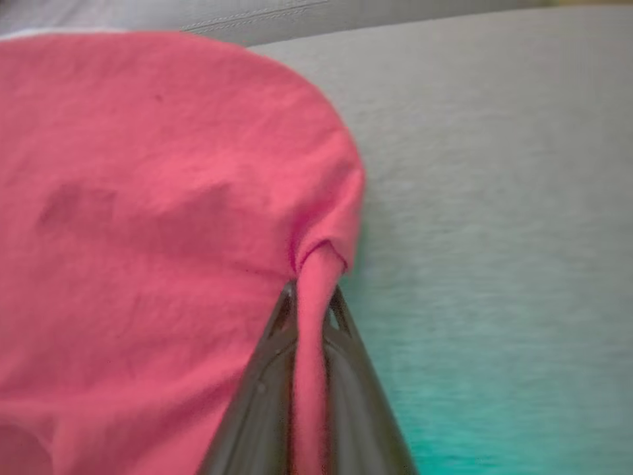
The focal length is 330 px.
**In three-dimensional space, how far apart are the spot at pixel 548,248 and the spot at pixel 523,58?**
0.139 metres.

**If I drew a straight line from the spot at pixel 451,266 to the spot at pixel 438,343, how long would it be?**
0.030 metres.

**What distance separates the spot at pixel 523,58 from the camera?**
0.199 metres.

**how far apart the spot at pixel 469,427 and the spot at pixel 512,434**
0.012 metres.

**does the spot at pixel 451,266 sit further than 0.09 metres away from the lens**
Yes.

